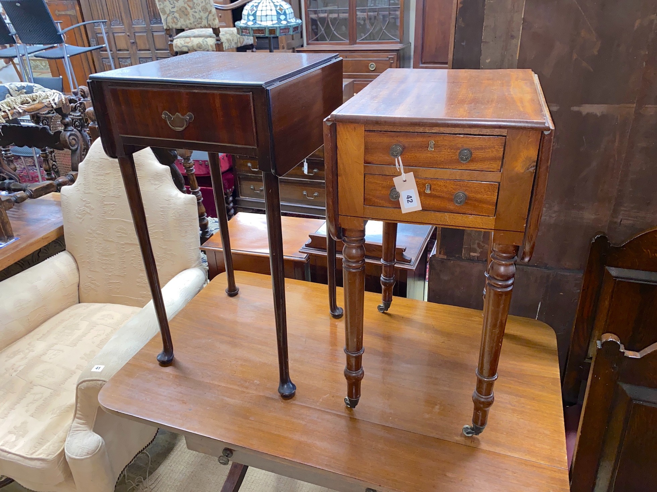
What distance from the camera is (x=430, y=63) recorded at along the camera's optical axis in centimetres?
326

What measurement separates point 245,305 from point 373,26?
9.00ft

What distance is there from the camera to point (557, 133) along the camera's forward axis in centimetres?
113

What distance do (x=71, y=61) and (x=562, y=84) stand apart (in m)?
5.43

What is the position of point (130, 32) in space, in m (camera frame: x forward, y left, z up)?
(4.65, 2.04, 2.19)

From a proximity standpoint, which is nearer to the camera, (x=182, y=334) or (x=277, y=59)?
(x=277, y=59)

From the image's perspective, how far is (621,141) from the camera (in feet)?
3.58

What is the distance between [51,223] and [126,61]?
3.82 meters

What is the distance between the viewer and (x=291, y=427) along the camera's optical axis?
3.19 ft

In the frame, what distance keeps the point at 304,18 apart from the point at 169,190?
258 cm

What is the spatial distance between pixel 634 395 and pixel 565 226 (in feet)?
1.69

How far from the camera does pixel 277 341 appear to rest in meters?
1.07

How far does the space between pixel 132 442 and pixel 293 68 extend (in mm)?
1157

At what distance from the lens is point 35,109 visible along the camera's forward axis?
1751 mm

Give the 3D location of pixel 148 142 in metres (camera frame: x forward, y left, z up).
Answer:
(0.93, 0.37, 0.21)

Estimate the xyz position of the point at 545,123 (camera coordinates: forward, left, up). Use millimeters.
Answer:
(672, -321, 183)

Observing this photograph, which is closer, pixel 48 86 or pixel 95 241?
pixel 95 241

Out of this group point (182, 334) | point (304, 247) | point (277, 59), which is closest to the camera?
point (277, 59)

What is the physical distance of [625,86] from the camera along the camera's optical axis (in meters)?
1.04

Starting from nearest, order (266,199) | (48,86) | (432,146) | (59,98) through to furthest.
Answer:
(432,146) < (266,199) < (59,98) < (48,86)

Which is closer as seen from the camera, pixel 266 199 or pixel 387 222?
pixel 266 199

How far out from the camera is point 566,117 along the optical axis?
111 cm

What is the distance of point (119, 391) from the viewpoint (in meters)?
1.08
